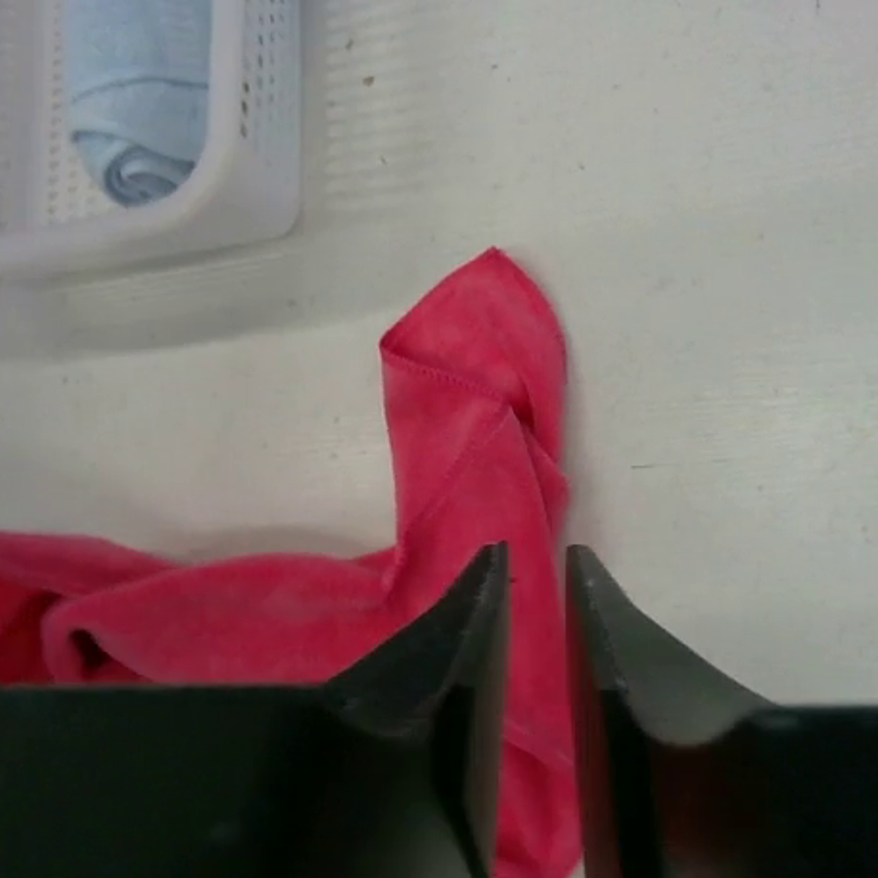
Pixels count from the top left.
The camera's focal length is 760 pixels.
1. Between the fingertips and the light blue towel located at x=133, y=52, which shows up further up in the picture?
The light blue towel located at x=133, y=52.
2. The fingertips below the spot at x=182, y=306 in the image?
Yes.
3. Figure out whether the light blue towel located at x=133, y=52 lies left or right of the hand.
Left.
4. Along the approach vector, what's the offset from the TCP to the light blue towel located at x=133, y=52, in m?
0.282 m.
